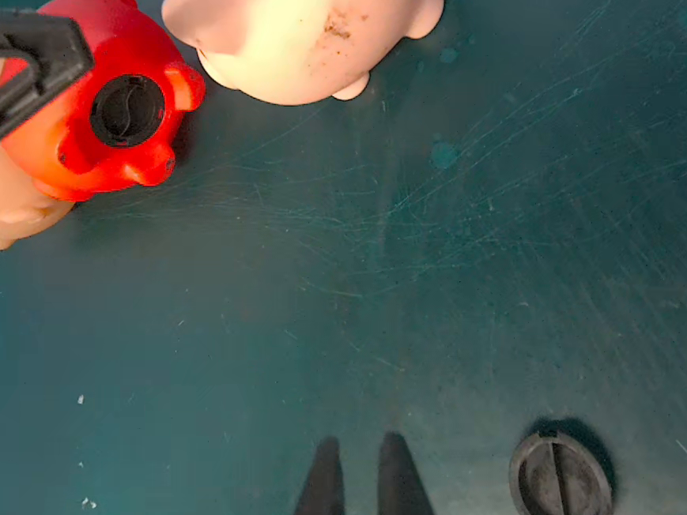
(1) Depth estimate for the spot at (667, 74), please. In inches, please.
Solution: 7.8 in
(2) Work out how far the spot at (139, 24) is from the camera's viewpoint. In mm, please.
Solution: 298 mm
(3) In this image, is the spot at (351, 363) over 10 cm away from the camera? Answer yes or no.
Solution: yes
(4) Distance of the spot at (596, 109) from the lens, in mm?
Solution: 211 mm
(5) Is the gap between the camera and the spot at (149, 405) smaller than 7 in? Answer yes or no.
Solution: no
